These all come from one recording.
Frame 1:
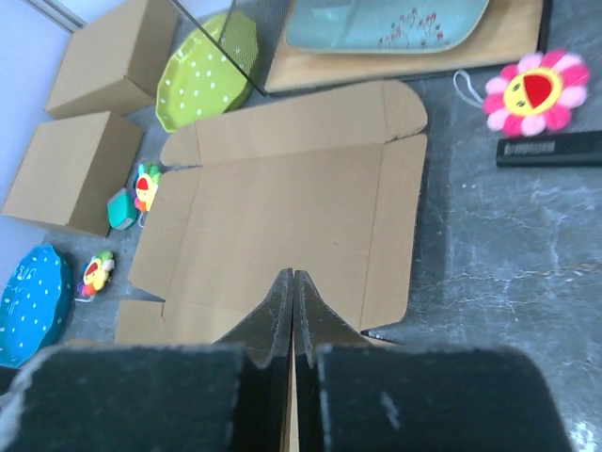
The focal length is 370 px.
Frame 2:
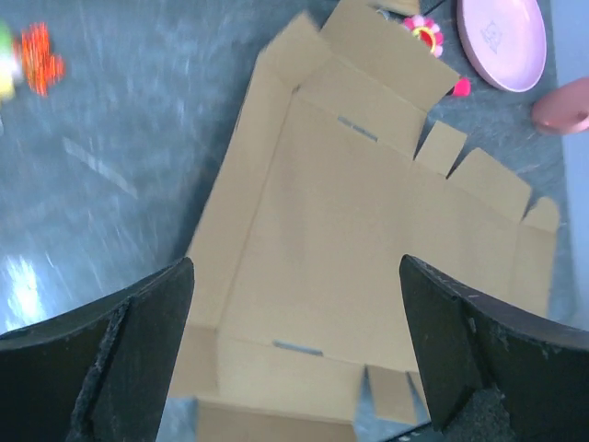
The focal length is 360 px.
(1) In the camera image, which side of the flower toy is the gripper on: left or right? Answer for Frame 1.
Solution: left
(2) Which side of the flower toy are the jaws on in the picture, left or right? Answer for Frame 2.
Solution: left
